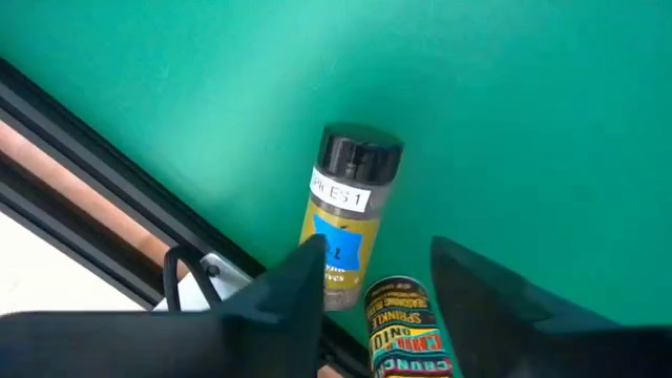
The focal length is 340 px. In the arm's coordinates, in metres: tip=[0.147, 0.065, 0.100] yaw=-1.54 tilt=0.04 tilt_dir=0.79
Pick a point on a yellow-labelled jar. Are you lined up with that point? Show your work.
Yellow-labelled jar: pixel (347, 233)
Where the gripper would land: (363, 188)
Offset right in the picture ≈ -0.009 m
Offset up in the picture ≈ -0.026 m
Picture right, in the arm's axes = (cos(yaw), sin(yaw)) = (cos(-1.54), sin(-1.54)) = (0.031, -1.000)
Picture up, in the arm's axes = (-sin(yaw), cos(yaw)) = (1.000, 0.031)
Move = offset right × picture right + offset up × picture up = -0.009 × (0.031, -1.000) + (-0.026) × (1.000, 0.031) = (-0.026, 0.008) m
New position = tip + move = (0.147, 0.065) + (-0.026, 0.008) = (0.121, 0.073) m
Length of the move = √((-0.026)² + 0.008²) = 0.027 m
Lined up (within 0.02 m)? 0.027 ≥ 0.02, so no
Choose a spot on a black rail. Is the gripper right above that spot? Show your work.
Black rail: pixel (95, 147)
Where the gripper would land: (363, 188)
Offset right in the picture ≈ -0.163 m
Offset up in the picture ≈ 0.015 m
Picture right, in the arm's axes = (cos(yaw), sin(yaw)) = (cos(-1.54), sin(-1.54)) = (0.031, -1.000)
Picture up, in the arm's axes = (-sin(yaw), cos(yaw)) = (1.000, 0.031)
Move = offset right × picture right + offset up × picture up = -0.163 × (0.031, -1.000) + 0.015 × (1.000, 0.031) = (0.010, 0.163) m
New position = tip + move = (0.147, 0.065) + (0.010, 0.163) = (0.157, 0.228) m
Length of the move = √(0.010² + 0.163²) = 0.163 m
Lined up (within 0.02 m)? 0.163 ≥ 0.02, so no
